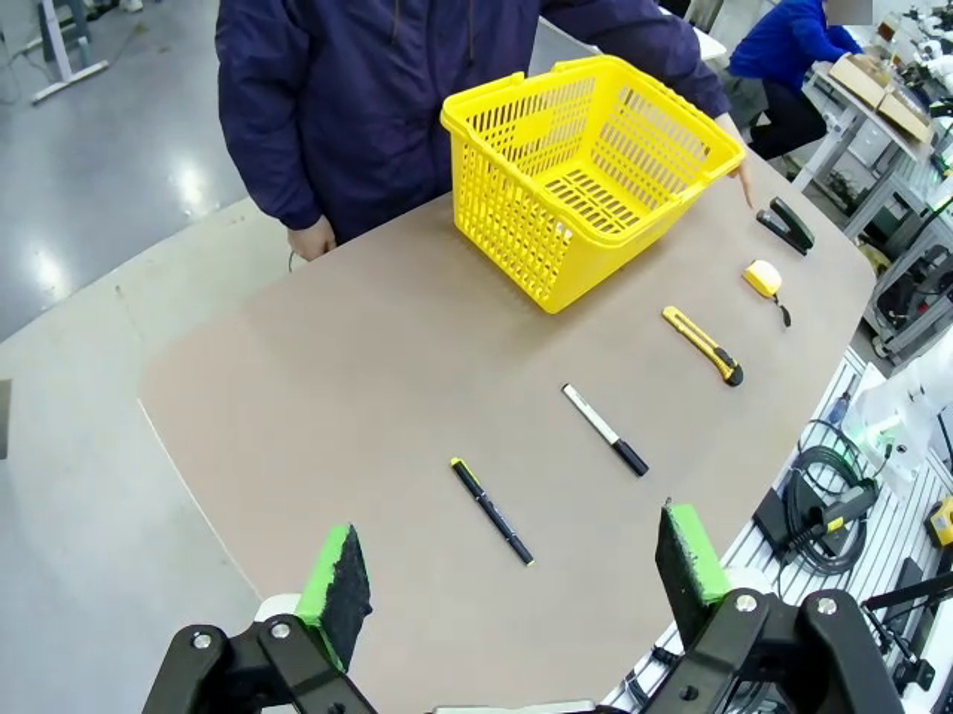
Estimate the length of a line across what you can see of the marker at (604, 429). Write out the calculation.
Actual span ≈ 13.7 cm
Endpoints: (564, 385), (644, 473)
Span in pixels = √((644 − 564)² + (473 − 385)²) = 119 px
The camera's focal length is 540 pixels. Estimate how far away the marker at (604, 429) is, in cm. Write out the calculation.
Depth = focal length × actual span ÷ span in pixels = 540 × 13.7 ÷ 119 = 62.2 cm
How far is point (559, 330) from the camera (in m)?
0.658
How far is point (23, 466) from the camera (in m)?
1.213
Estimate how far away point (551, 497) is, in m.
0.552
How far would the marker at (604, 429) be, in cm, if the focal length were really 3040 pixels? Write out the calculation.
Depth = focal length × actual span ÷ span in pixels = 3040 × 13.7 ÷ 119 = 350.0 cm
